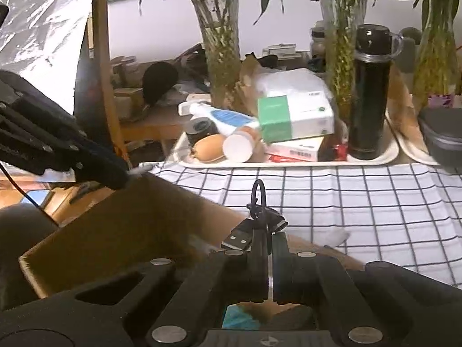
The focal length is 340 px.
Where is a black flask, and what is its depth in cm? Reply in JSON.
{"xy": [369, 92], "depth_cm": 54.2}
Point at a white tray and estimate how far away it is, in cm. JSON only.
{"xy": [388, 154], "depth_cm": 61.0}
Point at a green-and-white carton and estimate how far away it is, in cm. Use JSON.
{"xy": [295, 116], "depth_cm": 59.0}
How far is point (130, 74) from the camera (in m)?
1.12
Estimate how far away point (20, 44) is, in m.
0.64
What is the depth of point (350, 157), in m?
0.62
